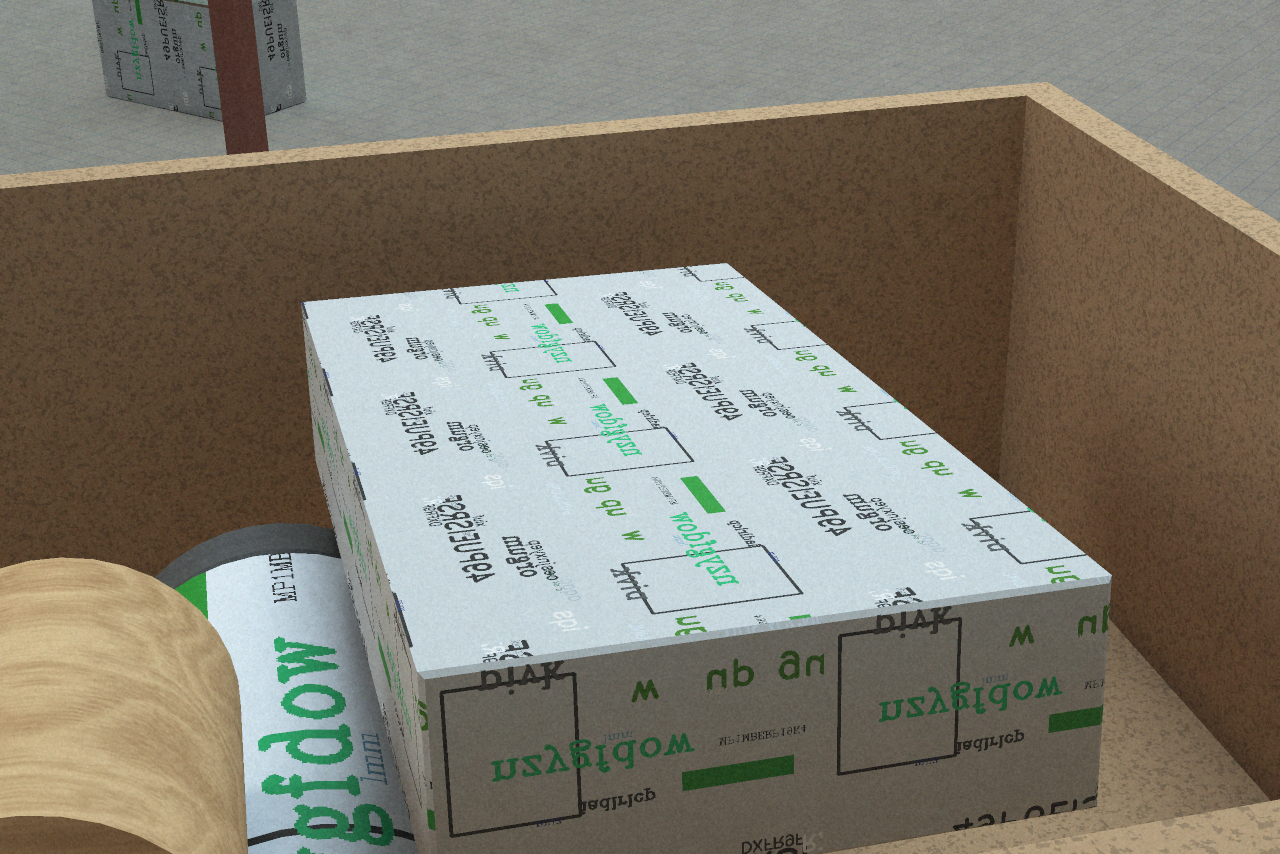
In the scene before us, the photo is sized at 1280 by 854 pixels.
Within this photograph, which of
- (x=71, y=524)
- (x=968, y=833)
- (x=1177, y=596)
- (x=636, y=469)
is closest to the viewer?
(x=636, y=469)

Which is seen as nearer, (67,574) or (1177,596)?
(67,574)

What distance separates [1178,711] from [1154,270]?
0.338 feet

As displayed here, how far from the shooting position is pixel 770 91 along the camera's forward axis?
373.5 cm

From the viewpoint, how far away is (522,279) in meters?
0.464

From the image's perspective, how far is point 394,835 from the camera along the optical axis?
28.7 centimetres

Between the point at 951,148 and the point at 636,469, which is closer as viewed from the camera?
the point at 636,469

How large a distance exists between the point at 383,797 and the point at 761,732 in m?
0.075

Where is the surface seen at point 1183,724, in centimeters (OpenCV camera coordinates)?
(12.6, 6.9, 42.4)

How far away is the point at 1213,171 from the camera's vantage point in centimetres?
321.9

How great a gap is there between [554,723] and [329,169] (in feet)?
0.757

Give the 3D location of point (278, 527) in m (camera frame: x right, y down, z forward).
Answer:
(-0.074, 0.021, 0.377)

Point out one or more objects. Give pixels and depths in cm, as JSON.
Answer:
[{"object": "box", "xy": [686, 579], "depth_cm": 26.2}]

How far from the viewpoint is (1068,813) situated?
0.395 metres

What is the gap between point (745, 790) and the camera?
25.4cm

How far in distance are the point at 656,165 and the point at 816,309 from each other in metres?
0.062

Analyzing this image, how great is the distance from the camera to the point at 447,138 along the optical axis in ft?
1.484

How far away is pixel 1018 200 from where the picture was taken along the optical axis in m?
0.488
